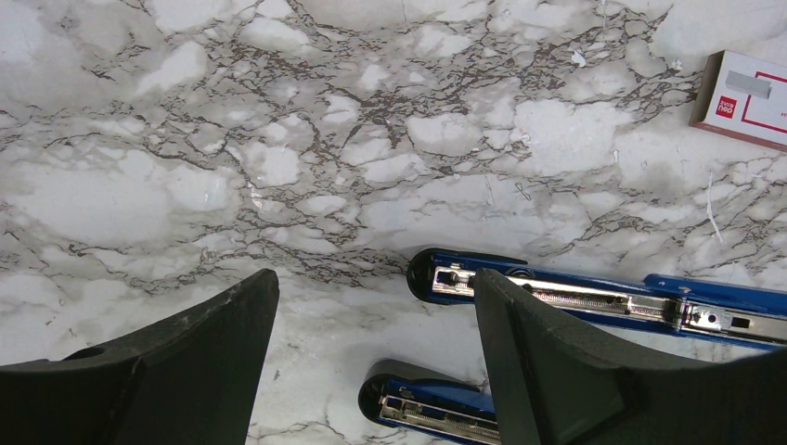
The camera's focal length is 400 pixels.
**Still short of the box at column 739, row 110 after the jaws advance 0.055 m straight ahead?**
Yes.

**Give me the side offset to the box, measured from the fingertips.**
0.190 m to the right.

